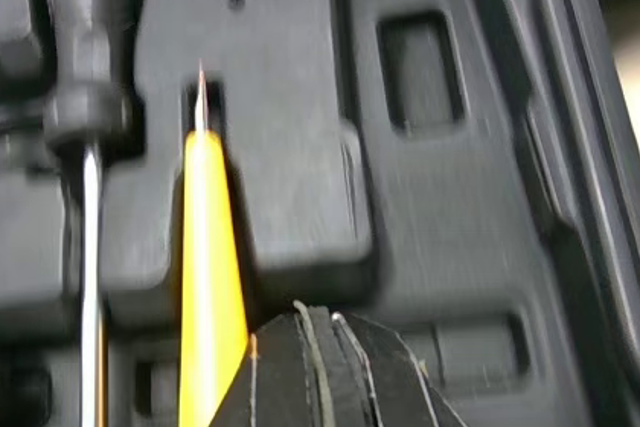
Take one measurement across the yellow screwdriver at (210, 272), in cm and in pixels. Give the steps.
True size ≈ 1.0 cm
Endpoints: (181, 272), (240, 273)
Size in the image = √((240 - 181)² + (273 - 272)²) = 59 px
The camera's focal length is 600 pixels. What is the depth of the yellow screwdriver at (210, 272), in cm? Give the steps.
Distance = focal length · true size / size in the image = 600 · 1.0 / 59 = 10.2 cm
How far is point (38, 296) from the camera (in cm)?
10.6
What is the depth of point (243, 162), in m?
0.105
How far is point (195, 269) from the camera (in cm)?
10.1
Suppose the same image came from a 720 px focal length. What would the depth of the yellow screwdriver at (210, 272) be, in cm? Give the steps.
Distance = focal length · true size / size in the image = 720 · 1.0 / 59 = 12.2 cm
